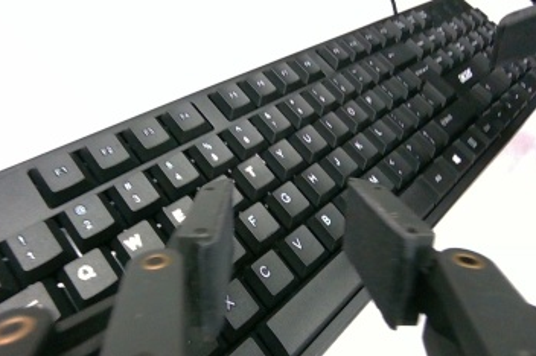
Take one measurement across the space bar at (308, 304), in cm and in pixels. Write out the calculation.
Real size: about 1.6 cm
Edges: (297, 293), (326, 322)
Size in pixels = sqrt((326 - 297)^2 + (322 - 293)^2) = 41 px
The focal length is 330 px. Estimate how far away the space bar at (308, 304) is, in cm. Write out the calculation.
Distance = focal length * real size / size in pixels = 330 * 1.6 / 41 = 12.9 cm
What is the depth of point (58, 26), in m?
0.192
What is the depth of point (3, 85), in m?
0.162
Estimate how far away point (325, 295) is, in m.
0.132
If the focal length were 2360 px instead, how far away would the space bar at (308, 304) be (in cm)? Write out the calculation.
Distance = focal length * real size / size in pixels = 2360 * 1.6 / 41 = 92.1 cm
